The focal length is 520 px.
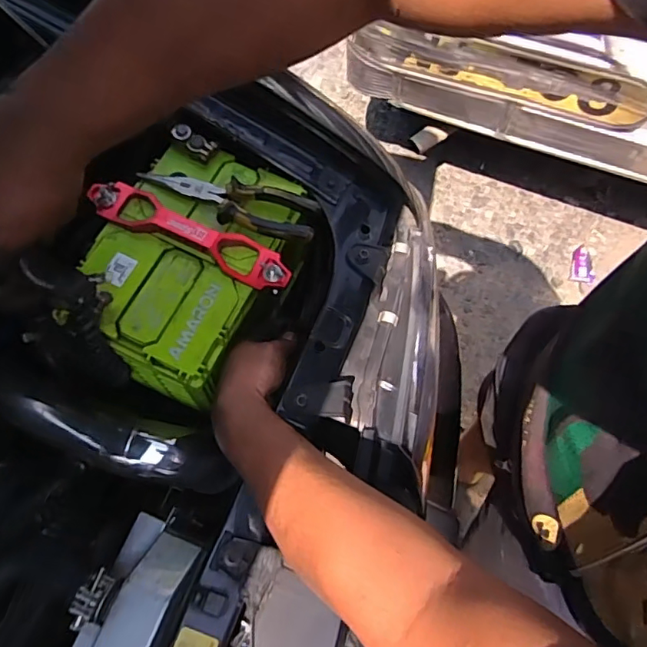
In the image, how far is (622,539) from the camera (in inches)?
11.76

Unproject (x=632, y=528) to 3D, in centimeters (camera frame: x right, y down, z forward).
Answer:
(17.4, 11.5, 29.4)

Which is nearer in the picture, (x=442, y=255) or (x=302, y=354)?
(x=302, y=354)

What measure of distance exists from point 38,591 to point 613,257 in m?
1.694

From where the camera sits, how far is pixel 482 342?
1525 millimetres

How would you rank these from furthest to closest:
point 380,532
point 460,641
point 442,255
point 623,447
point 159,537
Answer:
point 442,255, point 159,537, point 380,532, point 623,447, point 460,641

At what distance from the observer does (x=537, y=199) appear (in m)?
1.742

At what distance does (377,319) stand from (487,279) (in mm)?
1133

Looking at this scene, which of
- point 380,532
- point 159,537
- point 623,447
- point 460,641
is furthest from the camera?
point 159,537

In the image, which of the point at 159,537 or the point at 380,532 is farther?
the point at 159,537

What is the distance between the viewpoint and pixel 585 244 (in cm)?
166.4

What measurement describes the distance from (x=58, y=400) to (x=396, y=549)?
16.19 inches

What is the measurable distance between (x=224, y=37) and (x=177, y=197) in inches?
11.30

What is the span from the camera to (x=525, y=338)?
22.66 inches

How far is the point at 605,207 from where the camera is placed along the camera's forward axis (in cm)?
175.0

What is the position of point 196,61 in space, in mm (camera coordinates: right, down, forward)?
(-74, -151, 302)

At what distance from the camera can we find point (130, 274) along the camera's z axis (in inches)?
20.77

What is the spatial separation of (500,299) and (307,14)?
141.6 centimetres

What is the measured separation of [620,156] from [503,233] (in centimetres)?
47.0

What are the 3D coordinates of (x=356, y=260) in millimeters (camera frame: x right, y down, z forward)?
(36, -69, 568)

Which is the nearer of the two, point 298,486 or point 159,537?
point 298,486

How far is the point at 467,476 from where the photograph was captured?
1.371 metres

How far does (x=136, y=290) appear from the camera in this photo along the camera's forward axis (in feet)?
1.714
